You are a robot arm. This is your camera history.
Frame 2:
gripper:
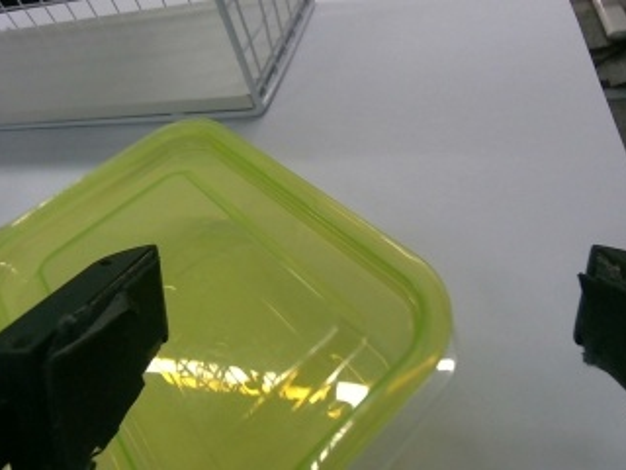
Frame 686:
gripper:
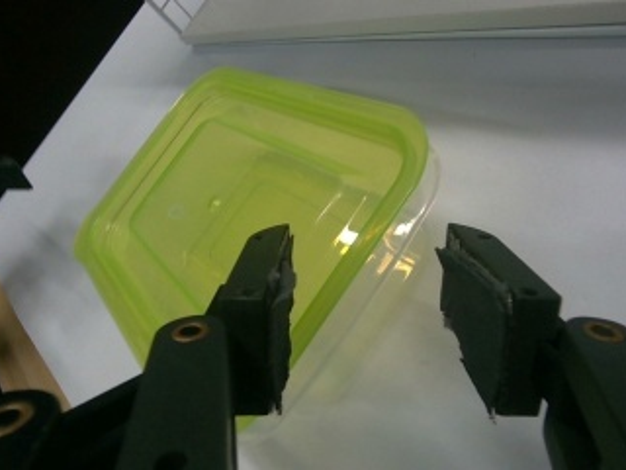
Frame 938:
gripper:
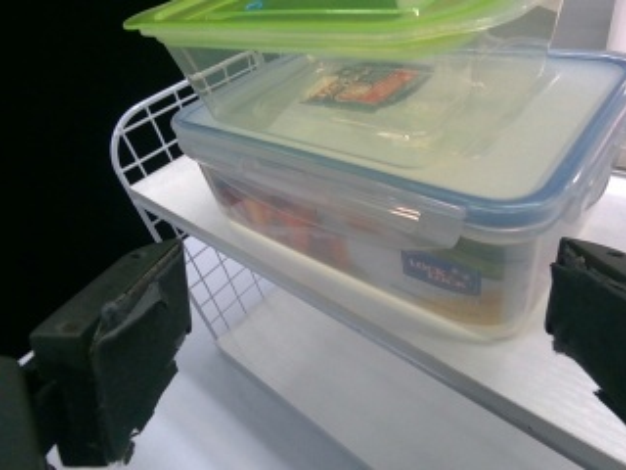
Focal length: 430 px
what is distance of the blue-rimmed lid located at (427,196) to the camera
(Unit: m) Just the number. 0.128
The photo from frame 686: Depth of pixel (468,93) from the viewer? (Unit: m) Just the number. 0.178
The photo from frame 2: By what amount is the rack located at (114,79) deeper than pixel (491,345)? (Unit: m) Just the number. 0.164
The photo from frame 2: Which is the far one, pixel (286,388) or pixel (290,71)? pixel (290,71)
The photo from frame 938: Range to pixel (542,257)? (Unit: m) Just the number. 0.139
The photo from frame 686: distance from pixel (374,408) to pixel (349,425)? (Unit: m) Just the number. 0.011
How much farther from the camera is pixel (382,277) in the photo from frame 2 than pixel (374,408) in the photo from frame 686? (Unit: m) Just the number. 0.032
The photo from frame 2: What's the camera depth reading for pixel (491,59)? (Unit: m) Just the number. 0.250
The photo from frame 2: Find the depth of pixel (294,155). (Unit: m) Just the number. 0.236
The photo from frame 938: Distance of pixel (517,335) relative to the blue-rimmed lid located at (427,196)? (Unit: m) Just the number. 0.072
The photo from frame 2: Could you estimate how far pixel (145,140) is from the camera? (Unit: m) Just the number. 0.248
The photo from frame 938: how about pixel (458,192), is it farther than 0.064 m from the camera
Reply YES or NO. YES.
